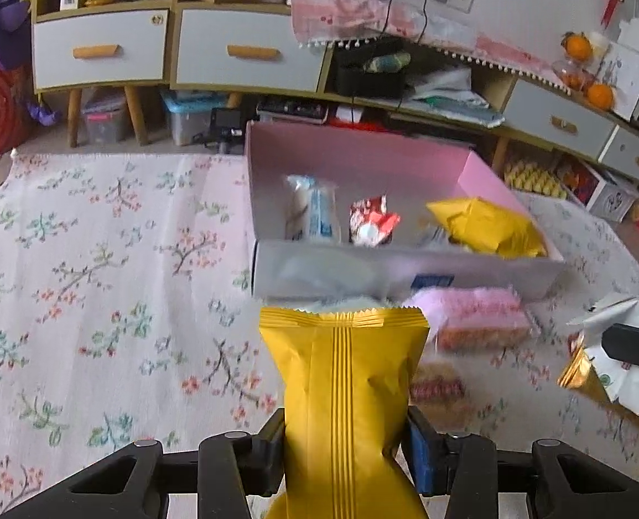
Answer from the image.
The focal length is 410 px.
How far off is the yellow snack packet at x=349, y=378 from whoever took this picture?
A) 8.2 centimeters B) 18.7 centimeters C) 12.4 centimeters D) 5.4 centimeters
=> C)
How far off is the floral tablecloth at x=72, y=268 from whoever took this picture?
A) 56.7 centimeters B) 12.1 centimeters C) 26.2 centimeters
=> C)
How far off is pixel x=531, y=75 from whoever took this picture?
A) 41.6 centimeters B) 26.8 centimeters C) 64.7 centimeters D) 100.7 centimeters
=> D)
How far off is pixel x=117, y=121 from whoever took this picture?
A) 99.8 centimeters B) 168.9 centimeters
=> A)
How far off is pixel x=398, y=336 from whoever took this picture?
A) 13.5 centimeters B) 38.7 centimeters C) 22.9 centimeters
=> A)
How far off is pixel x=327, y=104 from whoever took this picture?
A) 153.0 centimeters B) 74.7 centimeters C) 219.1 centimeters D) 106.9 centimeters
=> D)
